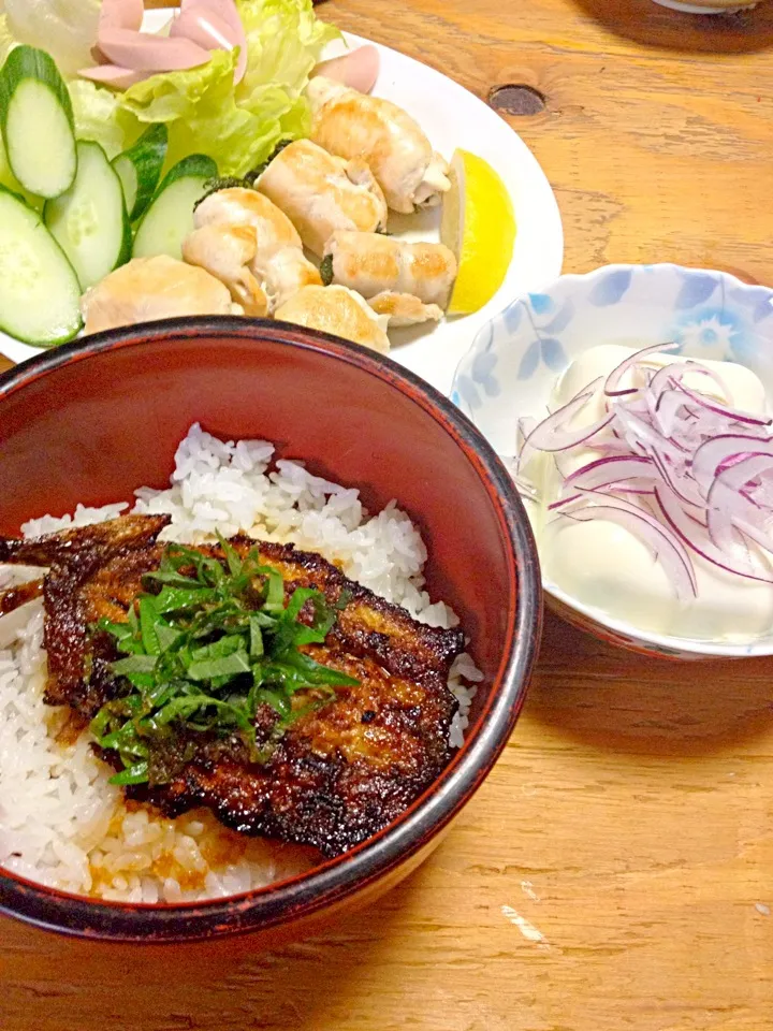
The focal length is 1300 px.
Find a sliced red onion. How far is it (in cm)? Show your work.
Pixel: (648, 537)
Edges: (586, 505), (697, 584)
Size in pixels = sqrt((697 - 586)^2 + (584 - 505)^2) = 136 px
True size ≈ 3.7 cm
Depth = focal length * true size / size in pixels = 1300 * 3.7 / 136 = 35.4 cm
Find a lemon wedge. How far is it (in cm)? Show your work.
Pixel: (477, 230)
Edges: (475, 155), (477, 309)
Size in pixels = sqrt((477 - 475)^2 + (309 - 155)^2) = 154 px
True size ≈ 5.3 cm
Depth = focal length * true size / size in pixels = 1300 * 5.3 / 154 = 44.7 cm
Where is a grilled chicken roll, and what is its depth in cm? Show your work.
Pixel: (154, 293)
Edges: (81, 302), (224, 287)
Size in pixels = sqrt((224 - 81)^2 + (302 - 287)^2) = 144 px
True size ≈ 4.6 cm
Depth = focal length * true size / size in pixels = 1300 * 4.6 / 144 = 41.5 cm
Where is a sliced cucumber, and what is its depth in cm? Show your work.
Pixel: (91, 217)
Edges: (89, 140), (93, 284)
Size in pixels = sqrt((93 - 89)^2 + (284 - 140)^2) = 144 px
True size ≈ 5.0 cm
Depth = focal length * true size / size in pixels = 1300 * 5.0 / 144 = 45.1 cm
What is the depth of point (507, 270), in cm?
45.0
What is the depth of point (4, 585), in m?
0.336
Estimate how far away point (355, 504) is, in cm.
35.6
